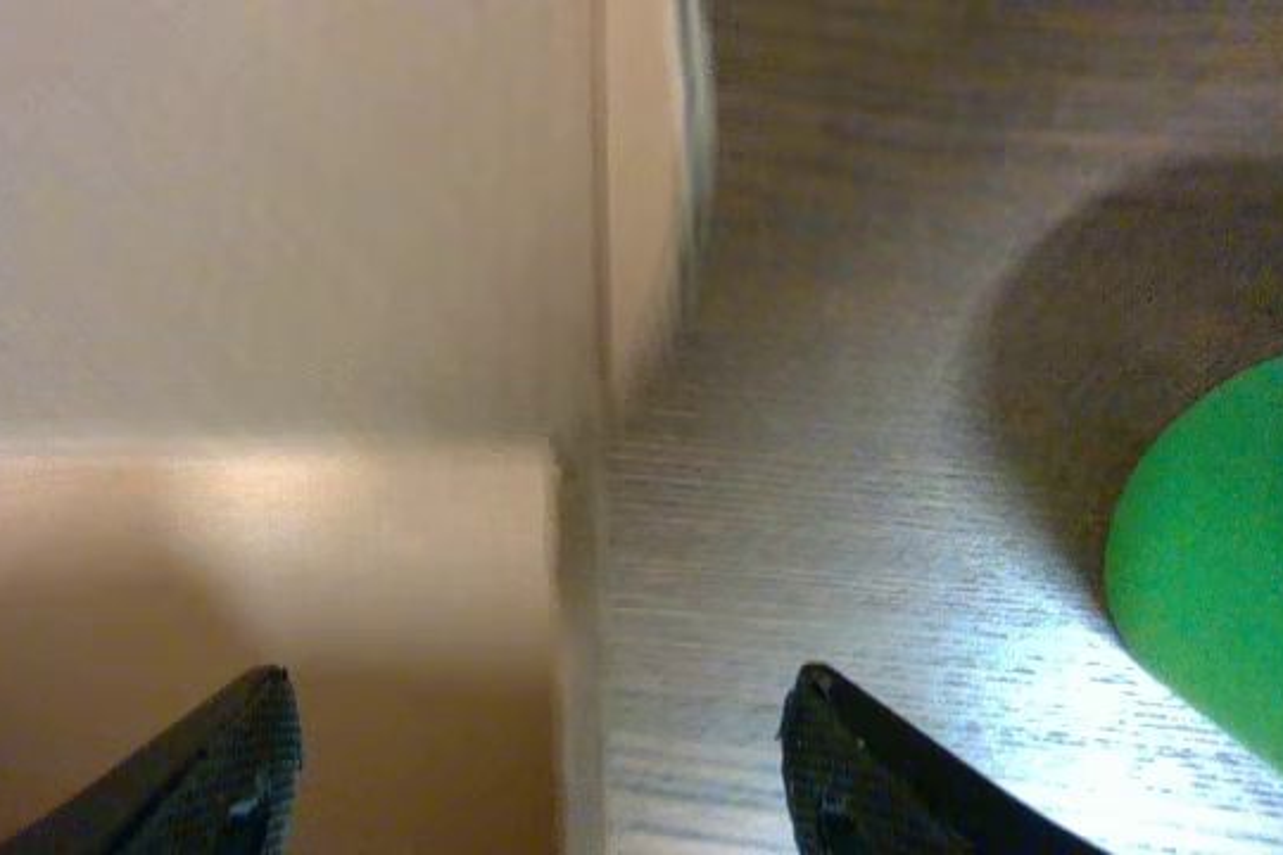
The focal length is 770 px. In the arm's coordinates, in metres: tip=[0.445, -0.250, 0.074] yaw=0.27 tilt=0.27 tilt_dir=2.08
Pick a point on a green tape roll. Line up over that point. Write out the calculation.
Green tape roll: pixel (1205, 561)
Going straight down, the gripper lands at: (572, 509)
Offset right in the image ≈ 0.111 m
Offset up in the image ≈ 0.004 m
Image right, in the arm's axes = (cos(yaw), sin(yaw)) = (cos(0.27), sin(0.27)) = (0.964, 0.267)
Image up, in the arm's axes = (-sin(yaw), cos(yaw)) = (-0.267, 0.964)
Move = offset right × image right + offset up × image up = 0.111 × (0.964, 0.267) + 0.004 × (-0.267, 0.964) = (0.106, 0.033) m
Goal = tip + move = (0.445, -0.250) + (0.106, 0.033) = (0.551, -0.217) m
Length of the move = √(0.106² + 0.033²) = 0.111 m
Lined up to begin with (within 0.02 m)? 0.111 ≥ 0.02, so no
